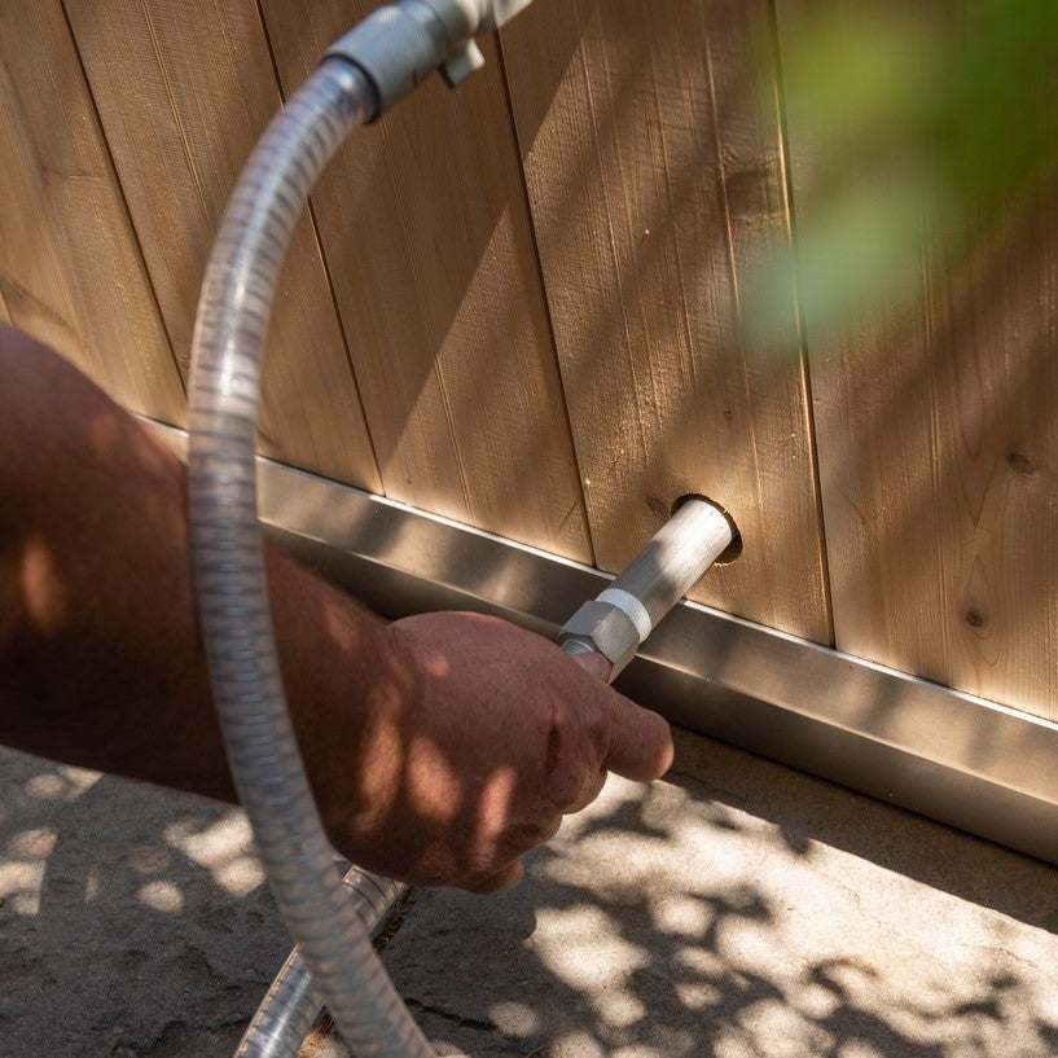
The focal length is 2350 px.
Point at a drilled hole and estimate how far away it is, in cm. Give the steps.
Pixel: (736, 534)
Edges: (689, 492), (738, 556)
Size in pixels = √((738 - 689)² + (556 - 492)²) = 81 px
Actual size ≈ 3.8 cm
Depth = focal length × actual size / size in pixels = 2350 × 3.8 / 81 = 110.2 cm
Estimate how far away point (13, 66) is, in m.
1.197
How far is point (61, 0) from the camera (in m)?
1.153
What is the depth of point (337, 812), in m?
0.821
